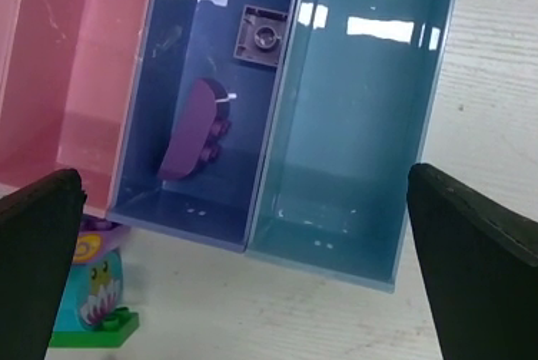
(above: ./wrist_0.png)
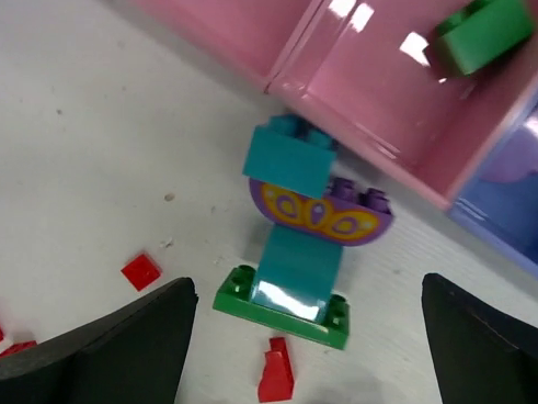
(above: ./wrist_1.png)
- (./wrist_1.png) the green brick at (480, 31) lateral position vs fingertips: 6.8 cm to the right
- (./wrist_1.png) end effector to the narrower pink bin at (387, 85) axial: 10.6 cm
